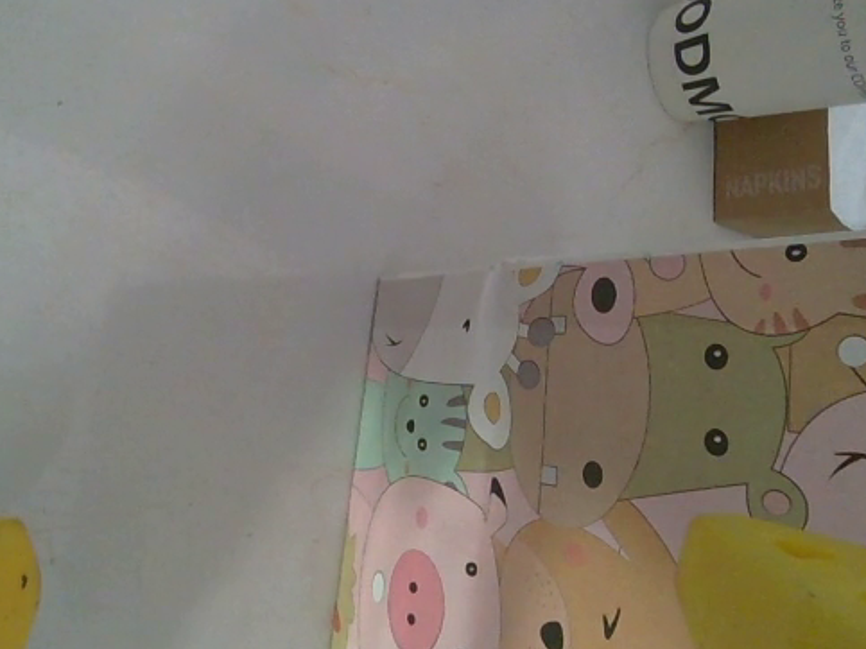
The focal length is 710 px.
### Should the gripper move down or up in the image if it needs to close in on the white cup at (804, 31)? Format: JSON
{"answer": "up"}

### Based on this photo, does the end effector appear left of the brown cardboard box at (771, 160)? Format: JSON
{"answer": true}

### Looking at the image, is the white cup at (804, 31) to the left or to the right of the gripper's fingertips? Format: JSON
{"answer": "right"}

### Direction in the image for moving the white cup at (804, 31) to the brown cardboard box at (771, 160)? Answer up or down. Format: JSON
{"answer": "down"}

